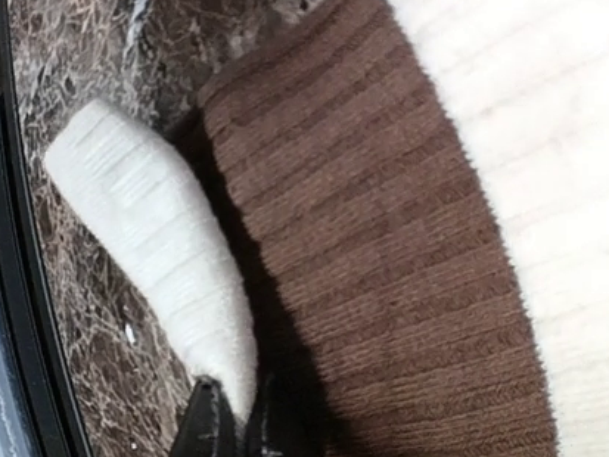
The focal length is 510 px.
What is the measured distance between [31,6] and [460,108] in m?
0.160

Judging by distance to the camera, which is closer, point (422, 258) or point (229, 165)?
point (422, 258)

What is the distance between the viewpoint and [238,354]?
0.077 metres

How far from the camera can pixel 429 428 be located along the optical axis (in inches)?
2.61

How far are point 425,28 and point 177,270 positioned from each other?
55 millimetres

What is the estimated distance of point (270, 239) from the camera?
3.26 inches

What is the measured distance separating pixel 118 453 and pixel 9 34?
6.27 inches

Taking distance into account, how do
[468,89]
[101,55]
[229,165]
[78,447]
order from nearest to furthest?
[468,89]
[229,165]
[101,55]
[78,447]

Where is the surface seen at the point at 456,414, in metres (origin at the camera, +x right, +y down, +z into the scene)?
(0.021, 0.025, 0.064)

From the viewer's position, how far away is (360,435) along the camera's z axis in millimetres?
73

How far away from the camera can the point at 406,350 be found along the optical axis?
69mm

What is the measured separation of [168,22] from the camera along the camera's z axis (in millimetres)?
107

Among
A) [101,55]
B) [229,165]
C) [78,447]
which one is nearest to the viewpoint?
[229,165]

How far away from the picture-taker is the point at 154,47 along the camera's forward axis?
111 mm

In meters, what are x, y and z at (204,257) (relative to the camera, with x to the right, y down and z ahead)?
(-0.017, 0.005, 0.082)

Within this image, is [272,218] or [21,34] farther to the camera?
[21,34]

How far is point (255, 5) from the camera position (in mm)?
92

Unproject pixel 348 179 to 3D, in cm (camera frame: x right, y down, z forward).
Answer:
(0.7, -0.7, 7.4)

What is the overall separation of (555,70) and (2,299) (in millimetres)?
203

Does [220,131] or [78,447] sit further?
[78,447]

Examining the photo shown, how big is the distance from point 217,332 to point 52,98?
10.8 cm

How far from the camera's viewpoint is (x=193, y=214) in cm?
8.4

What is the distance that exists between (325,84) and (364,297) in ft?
0.108
